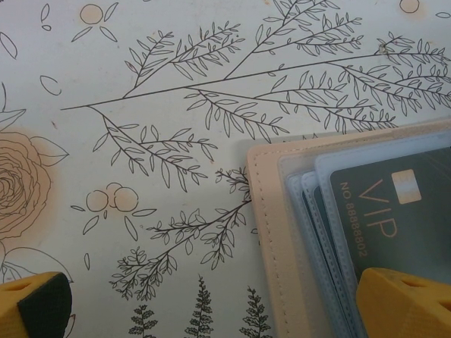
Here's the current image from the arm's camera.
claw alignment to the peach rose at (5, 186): Left by 3 in / up by 1 in.
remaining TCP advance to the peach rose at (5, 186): 1 in.
